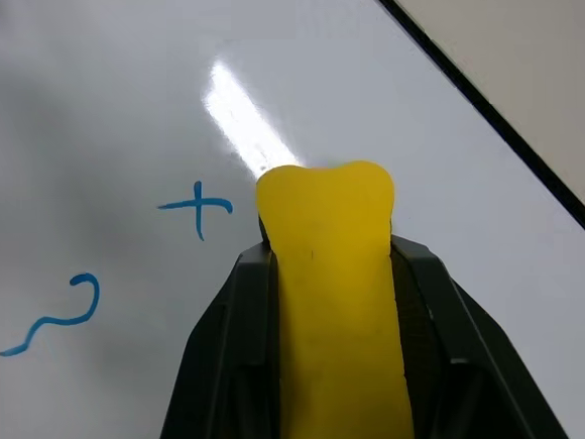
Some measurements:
Q: i need the depth for the spot at (447, 422)
Use metres.
A: Somewhere near 0.067 m.
Q: From where this photo was taken, how far away is the eraser at (331, 308), in metres?
A: Around 0.086 m.
Q: I need to know which of the spot at (262, 254) and the spot at (4, 349) is farther from the camera.
A: I think the spot at (4, 349).
Q: If I drew a straight line from the spot at (464, 409) to the eraser at (331, 308), how long would it be, in metres?
A: Best guess: 0.031 m.
Q: What's the distance between the spot at (324, 408) and the spot at (447, 422), in metres?
A: My estimate is 0.023 m.
Q: What's the range from the camera to the spot at (483, 380), in metres?
A: I'd estimate 0.062 m.
Q: Tell me how far into the scene the spot at (285, 262) sits, measured from the camera. Use metres.
A: Looks like 0.090 m.
